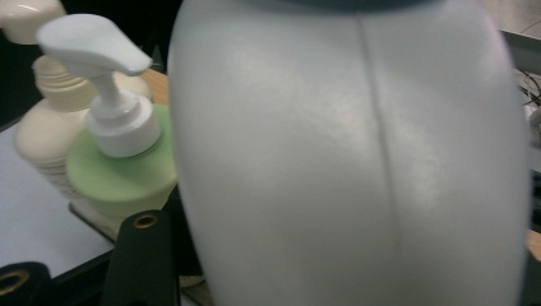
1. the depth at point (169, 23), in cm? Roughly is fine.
137 cm
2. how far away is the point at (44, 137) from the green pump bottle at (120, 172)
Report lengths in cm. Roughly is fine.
7 cm
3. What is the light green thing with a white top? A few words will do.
A pump bottle
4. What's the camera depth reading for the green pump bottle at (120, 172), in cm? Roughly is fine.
15 cm
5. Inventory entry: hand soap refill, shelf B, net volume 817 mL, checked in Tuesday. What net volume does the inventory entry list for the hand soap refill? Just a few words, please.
817 mL
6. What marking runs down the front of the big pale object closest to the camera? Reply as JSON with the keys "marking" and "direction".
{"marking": "thin dark line", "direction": "roughly vertical"}
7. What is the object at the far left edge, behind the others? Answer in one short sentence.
It is a cream-coloured bottle with a cream top.
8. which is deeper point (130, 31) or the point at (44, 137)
point (130, 31)
